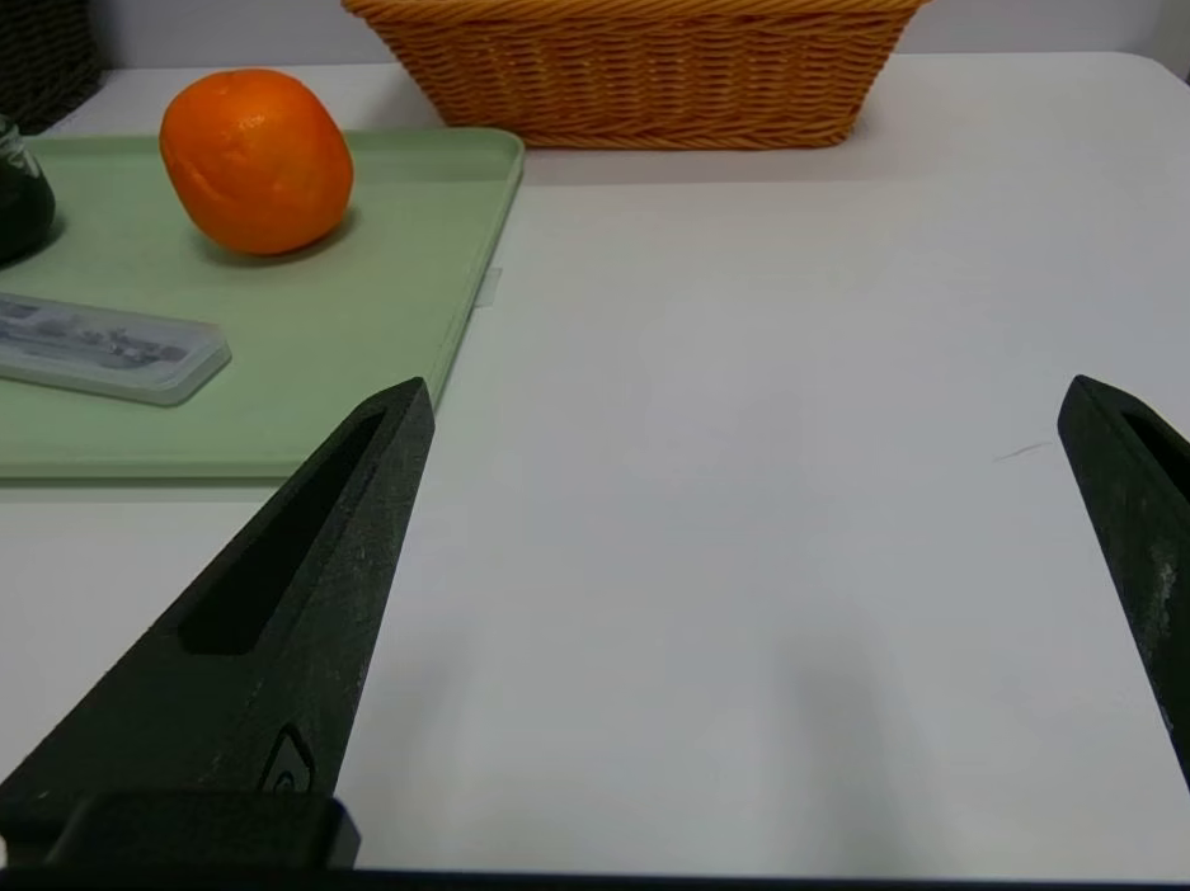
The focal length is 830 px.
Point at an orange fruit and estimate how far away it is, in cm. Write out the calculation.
Pixel: (250, 140)
Endpoints: (177, 192), (337, 128)
Size in the image = sqrt((337 - 177)^2 + (192 - 128)^2) = 172 px
Real size ≈ 7.0 cm
Depth = focal length * real size / size in the image = 830 * 7.0 / 172 = 33.8 cm
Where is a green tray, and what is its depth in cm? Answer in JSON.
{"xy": [340, 315], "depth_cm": 33.5}
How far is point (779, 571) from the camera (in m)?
0.235
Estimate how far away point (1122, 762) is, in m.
0.191
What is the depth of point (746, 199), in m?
0.408
